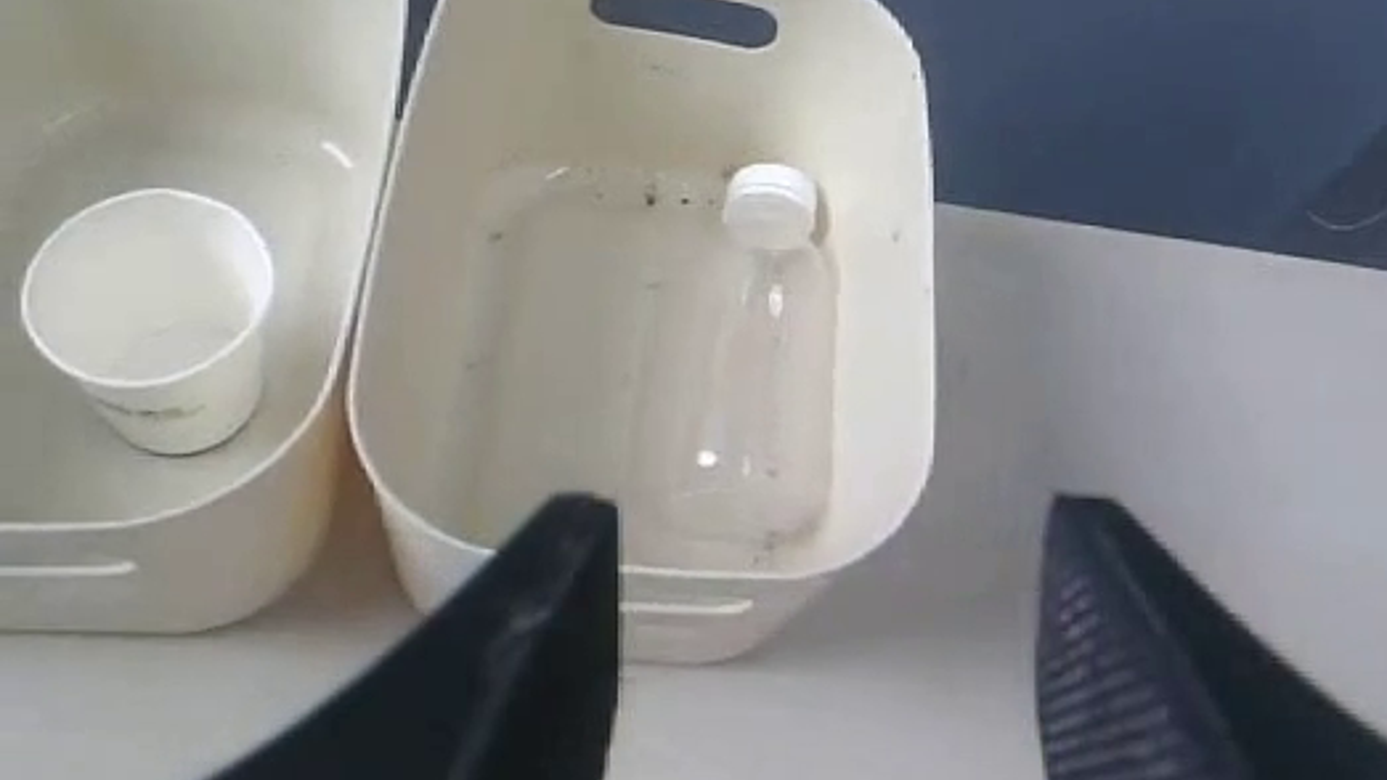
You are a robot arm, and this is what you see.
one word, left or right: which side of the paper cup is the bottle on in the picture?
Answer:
right
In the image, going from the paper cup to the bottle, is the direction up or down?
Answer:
down
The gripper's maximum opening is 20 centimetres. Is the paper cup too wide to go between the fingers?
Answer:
No.
